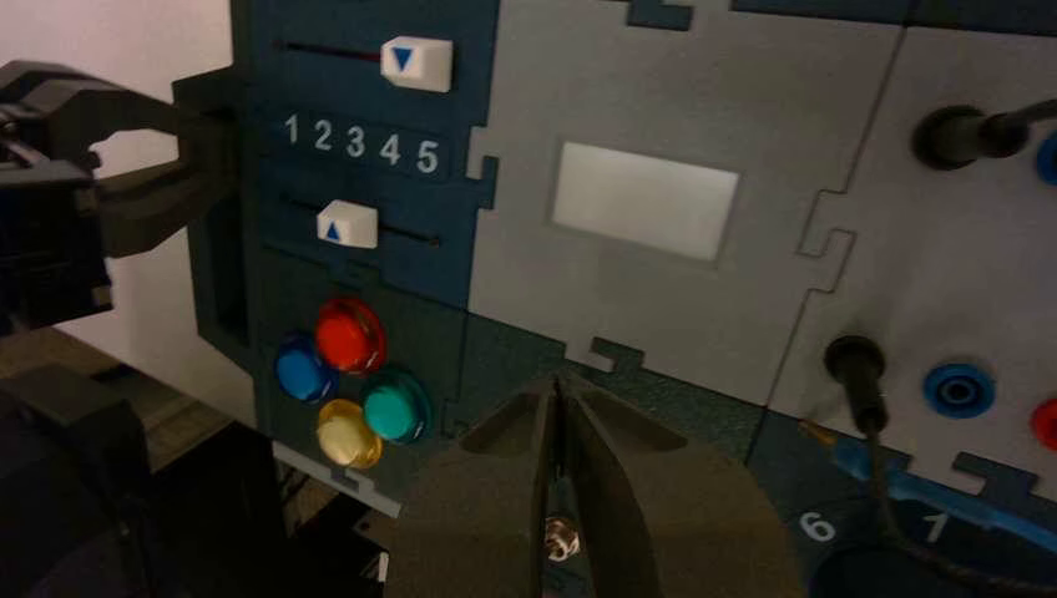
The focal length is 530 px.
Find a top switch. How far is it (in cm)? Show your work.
Location: (416, 56)
Endpoints: (382, 60), (451, 67)
Size in pixels = sqrt((451 - 382)**2 + (67 - 60)**2) = 69 px
True size ~ 2.0 cm
Depth = focal length * true size / size in pixels = 530 * 2.0 / 69 = 15.4 cm
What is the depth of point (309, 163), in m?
0.196
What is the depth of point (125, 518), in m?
0.297
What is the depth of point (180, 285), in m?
0.343
